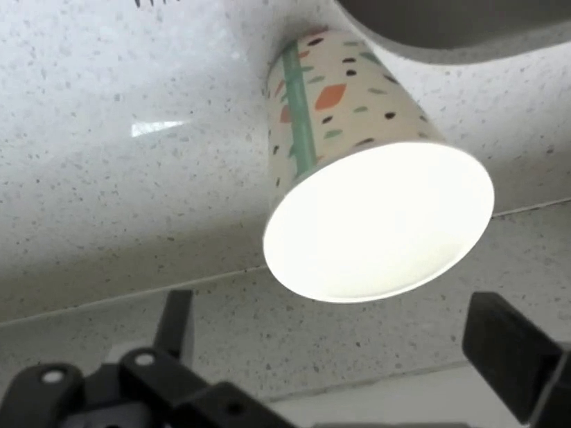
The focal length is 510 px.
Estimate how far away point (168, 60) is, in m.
0.253
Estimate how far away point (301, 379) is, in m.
0.318
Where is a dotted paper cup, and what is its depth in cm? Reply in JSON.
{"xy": [384, 194], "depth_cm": 20.0}
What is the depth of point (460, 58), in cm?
27.4
